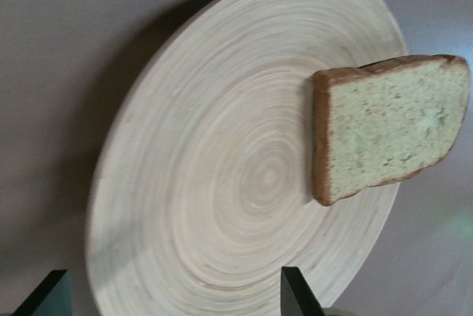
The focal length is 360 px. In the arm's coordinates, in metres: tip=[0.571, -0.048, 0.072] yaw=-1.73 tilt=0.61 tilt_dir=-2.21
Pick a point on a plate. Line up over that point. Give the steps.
Plate: pixel (203, 206)
Going straight down, the gripper lands at: (137, 226)
Offset right in the image: about 0.057 m
Offset up in the image: about -0.014 m (measured in the arm's xy plane; from this camera angle, the point appears above the landing spot)
Image right, in the arm's axes = (cos(yaw), sin(yaw)) = (cos(-1.73), sin(-1.73)) = (-0.159, -0.987)
Image up, in the arm's axes = (-sin(yaw), cos(yaw)) = (0.987, -0.159)
Move = offset right * image right + offset up * image up = 0.057 * (-0.159, -0.987) + (-0.014) * (0.987, -0.159) = (-0.023, -0.054) m
Goal = tip + move = (0.571, -0.048) + (-0.023, -0.054) = (0.548, -0.102) m
Length of the move = sqrt((-0.023)^2 + (-0.054)^2) = 0.059 m
Lined up to begin with (within 0.02 m)? 0.059 >= 0.02, so no
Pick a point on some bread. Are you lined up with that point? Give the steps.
Bread: pixel (390, 116)
Going straight down, the gripper lands at: (137, 226)
Offset right in the image: about 0.213 m
Offset up in the image: about 0.032 m
Image right, in the arm's axes = (cos(yaw), sin(yaw)) = (cos(-1.73), sin(-1.73)) = (-0.159, -0.987)
Image up, in the arm's axes = (-sin(yaw), cos(yaw)) = (0.987, -0.159)
Move = offset right * image right + offset up * image up = 0.213 * (-0.159, -0.987) + 0.032 * (0.987, -0.159) = (-0.002, -0.215) m
Goal = tip + move = (0.571, -0.048) + (-0.002, -0.215) = (0.569, -0.263) m
Length of the move = sqrt((-0.002)^2 + (-0.215)^2) = 0.215 m
Lined up (within 0.02 m)? 0.215 >= 0.02, so no
